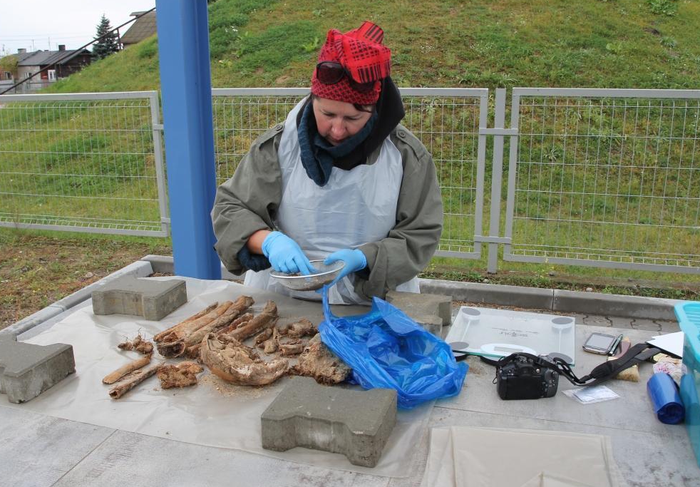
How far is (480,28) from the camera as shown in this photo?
35.5 ft

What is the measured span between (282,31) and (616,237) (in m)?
8.61

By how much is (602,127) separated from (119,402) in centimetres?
422

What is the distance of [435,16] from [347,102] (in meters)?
10.2

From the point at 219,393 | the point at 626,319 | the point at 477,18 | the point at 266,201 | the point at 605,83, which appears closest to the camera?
the point at 219,393

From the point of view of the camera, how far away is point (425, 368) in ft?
6.00

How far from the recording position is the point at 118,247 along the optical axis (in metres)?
6.22

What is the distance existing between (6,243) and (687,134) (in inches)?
256

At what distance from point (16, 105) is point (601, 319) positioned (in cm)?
602

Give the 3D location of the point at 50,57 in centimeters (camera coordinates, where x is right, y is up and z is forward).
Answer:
(-2425, 1509, 5028)

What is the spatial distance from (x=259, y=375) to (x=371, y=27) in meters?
1.22

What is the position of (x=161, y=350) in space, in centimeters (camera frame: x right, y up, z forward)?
(-62, -35, 204)

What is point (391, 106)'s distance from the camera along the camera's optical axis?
7.23 feet

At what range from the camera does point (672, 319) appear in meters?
4.21

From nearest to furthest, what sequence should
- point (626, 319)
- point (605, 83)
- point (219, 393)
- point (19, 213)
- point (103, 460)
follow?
point (103, 460) → point (219, 393) → point (626, 319) → point (19, 213) → point (605, 83)

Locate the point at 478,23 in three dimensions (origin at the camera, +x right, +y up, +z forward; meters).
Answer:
(2.29, 3.90, 10.96)

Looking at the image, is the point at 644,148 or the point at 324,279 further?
the point at 644,148

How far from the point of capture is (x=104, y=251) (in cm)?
608

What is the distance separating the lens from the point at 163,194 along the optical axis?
18.4 ft

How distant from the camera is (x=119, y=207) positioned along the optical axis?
5.97 metres

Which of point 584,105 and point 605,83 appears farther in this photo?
point 605,83

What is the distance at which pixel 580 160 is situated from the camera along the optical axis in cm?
517

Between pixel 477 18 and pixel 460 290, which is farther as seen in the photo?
pixel 477 18
